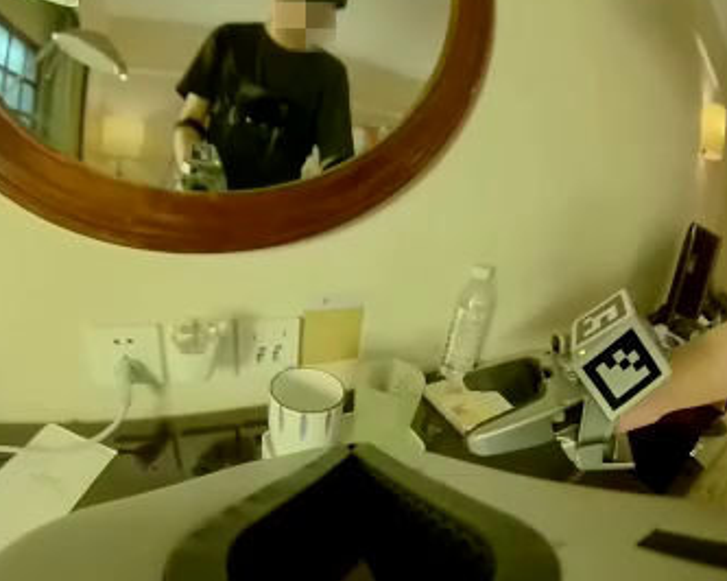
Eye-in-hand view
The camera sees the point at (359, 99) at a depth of 39.5 centimetres.
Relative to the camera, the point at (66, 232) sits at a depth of 29.0 centimetres.
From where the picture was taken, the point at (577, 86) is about 61.2 centimetres away.
